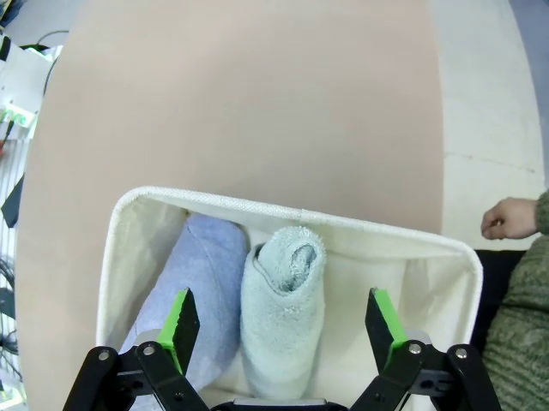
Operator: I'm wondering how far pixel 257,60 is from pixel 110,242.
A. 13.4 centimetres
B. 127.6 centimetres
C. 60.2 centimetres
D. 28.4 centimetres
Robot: D.
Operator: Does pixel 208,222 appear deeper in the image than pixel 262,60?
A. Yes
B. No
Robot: B.
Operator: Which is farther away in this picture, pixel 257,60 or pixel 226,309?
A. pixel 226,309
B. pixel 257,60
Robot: B.
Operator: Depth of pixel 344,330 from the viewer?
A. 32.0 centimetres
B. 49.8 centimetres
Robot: A.
